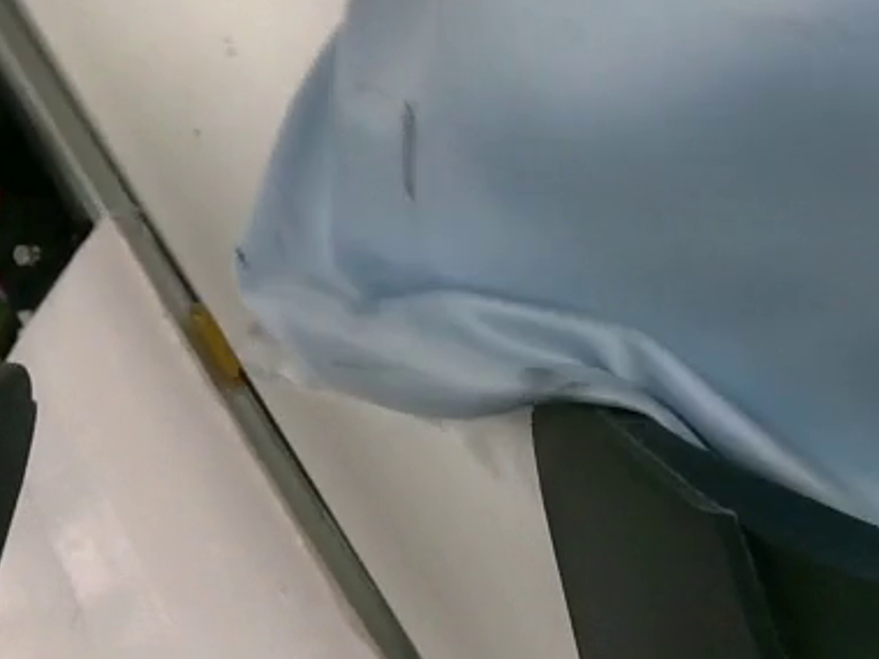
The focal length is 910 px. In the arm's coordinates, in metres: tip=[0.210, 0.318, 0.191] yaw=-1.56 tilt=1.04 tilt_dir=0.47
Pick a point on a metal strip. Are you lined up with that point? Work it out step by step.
Metal strip: pixel (156, 276)
Going straight down, the gripper lands at: (633, 336)
Error right in the picture: about -0.215 m
Error up in the picture: about 0.020 m
Picture right, in the arm's axes = (cos(yaw), sin(yaw)) = (cos(-1.56), sin(-1.56)) = (0.011, -1.000)
Picture up, in the arm's axes = (-sin(yaw), cos(yaw)) = (1.000, 0.011)
Move = error right * picture right + error up * picture up = -0.215 * (0.011, -1.000) + 0.020 * (1.000, 0.011) = (0.018, 0.215) m
New position = tip + move = (0.210, 0.318) + (0.018, 0.215) = (0.228, 0.533) m
Distance to move = sqrt(0.018^2 + 0.215^2) = 0.216 m
Lined up (within 0.02 m)? 0.216 >= 0.02, so no
